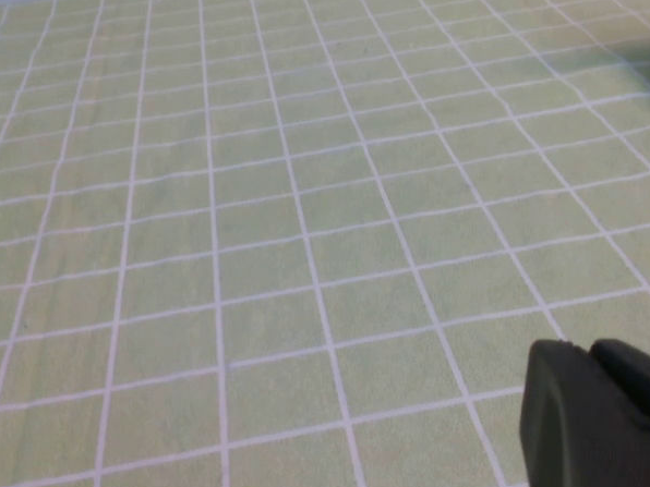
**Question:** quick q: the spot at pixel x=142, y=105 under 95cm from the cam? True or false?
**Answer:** true

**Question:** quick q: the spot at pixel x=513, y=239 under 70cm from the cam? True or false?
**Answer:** true

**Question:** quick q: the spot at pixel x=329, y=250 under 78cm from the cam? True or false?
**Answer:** true

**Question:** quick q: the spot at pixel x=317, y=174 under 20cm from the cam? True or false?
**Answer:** false

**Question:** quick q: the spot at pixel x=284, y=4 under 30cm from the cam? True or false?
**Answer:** false

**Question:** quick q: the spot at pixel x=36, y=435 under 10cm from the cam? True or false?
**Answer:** false

